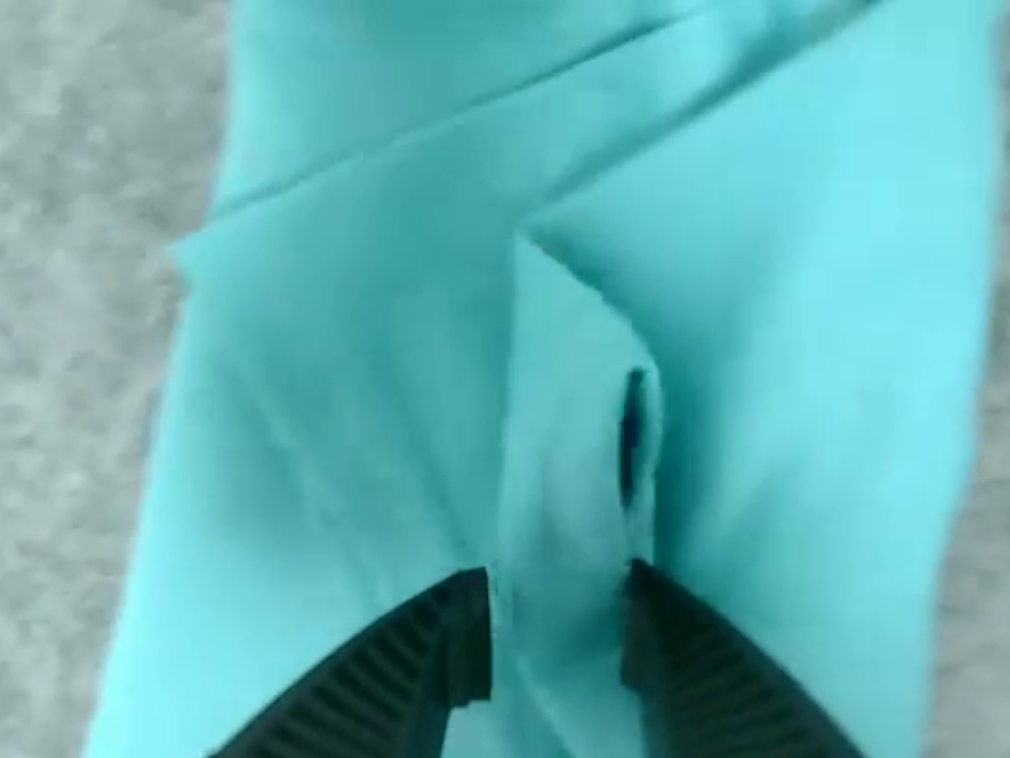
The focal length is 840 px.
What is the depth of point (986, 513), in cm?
13.0
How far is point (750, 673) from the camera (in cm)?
10.2
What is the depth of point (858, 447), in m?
0.125
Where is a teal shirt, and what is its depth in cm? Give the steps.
Location: (317, 431)
Edge pixels: (169, 384), (965, 475)
Size in the image = √((965 − 169)² + (475 − 384)²) = 801 px
True size ≈ 13.2 cm
Depth = focal length × true size / size in the image = 840 × 13.2 / 801 = 13.8 cm
